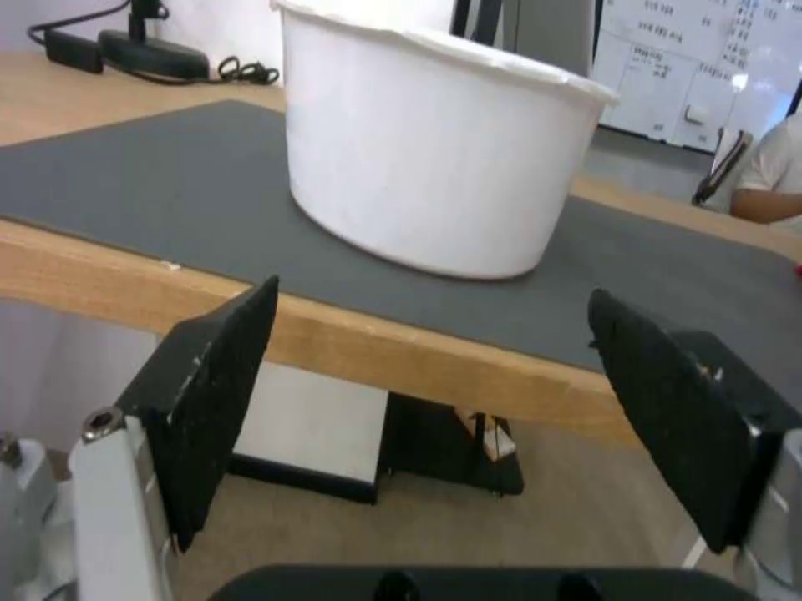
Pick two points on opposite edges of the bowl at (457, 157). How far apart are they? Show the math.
Actual size ≈ 17.7 cm
Edge pixels: (286, 95), (566, 197)
Apparent size = √((566 - 286)² + (197 - 95)²) = 298 px
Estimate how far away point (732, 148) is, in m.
1.97
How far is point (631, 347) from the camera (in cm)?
10.6
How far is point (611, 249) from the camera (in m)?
0.39
